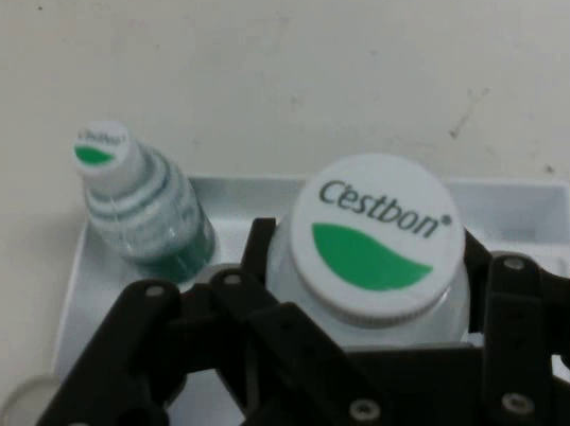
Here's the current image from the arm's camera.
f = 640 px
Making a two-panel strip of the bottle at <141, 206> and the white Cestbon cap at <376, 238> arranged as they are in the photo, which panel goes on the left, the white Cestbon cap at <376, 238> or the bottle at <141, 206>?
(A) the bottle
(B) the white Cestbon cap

(A)

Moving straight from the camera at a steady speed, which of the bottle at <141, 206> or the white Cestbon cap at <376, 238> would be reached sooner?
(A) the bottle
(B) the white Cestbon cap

(B)

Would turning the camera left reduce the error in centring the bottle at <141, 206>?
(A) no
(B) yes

(B)

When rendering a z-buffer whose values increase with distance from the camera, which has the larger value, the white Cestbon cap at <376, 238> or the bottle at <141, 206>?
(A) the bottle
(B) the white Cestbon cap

(A)

